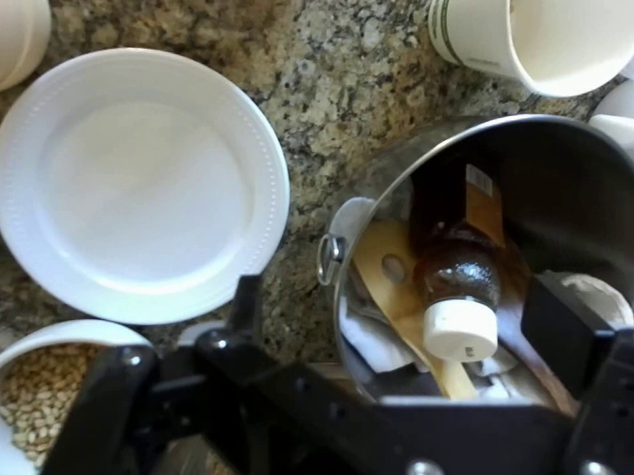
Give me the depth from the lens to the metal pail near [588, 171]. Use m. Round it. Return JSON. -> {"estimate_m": 0.29}
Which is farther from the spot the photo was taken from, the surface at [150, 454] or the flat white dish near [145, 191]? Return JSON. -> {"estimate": "flat white dish near [145, 191]"}
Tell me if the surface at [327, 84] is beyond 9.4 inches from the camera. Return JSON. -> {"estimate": true}
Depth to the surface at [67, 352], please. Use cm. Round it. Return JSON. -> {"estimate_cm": 32}
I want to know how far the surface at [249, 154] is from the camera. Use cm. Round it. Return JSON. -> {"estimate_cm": 33}
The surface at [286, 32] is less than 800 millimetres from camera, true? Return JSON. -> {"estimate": true}
